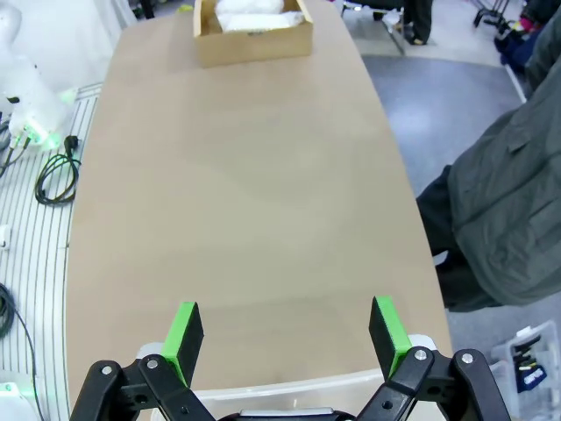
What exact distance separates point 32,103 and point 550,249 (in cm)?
116.9

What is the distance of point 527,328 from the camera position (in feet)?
3.921

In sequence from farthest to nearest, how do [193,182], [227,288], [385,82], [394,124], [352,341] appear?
[385,82] > [394,124] > [193,182] > [227,288] > [352,341]

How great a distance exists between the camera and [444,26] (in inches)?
85.98

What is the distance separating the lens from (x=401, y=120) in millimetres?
1722

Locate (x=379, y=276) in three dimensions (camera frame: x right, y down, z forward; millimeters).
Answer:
(145, 88, 451)

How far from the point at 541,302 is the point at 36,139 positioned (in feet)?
7.478

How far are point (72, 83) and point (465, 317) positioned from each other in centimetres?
268.0

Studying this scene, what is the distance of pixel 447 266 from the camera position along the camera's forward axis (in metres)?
0.724

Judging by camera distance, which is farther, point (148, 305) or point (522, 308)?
point (522, 308)

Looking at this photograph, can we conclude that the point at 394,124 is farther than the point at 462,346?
Yes

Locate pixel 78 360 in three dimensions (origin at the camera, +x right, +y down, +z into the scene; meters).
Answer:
(-0.316, 0.223, 0.392)

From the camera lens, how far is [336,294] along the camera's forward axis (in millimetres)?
442

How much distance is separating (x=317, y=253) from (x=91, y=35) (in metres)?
1.875

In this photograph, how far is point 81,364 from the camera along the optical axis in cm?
39.0

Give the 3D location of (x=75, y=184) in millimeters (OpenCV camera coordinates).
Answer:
(-499, -79, 664)

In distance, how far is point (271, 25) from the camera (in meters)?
0.573

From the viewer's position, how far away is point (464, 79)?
1.918m

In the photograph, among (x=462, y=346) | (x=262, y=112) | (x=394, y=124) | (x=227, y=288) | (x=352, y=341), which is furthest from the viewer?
(x=394, y=124)

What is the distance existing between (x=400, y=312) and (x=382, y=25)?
2.419 m

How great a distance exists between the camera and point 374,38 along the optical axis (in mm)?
2035

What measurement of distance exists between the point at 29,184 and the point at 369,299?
868 millimetres

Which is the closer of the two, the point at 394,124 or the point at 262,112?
the point at 262,112
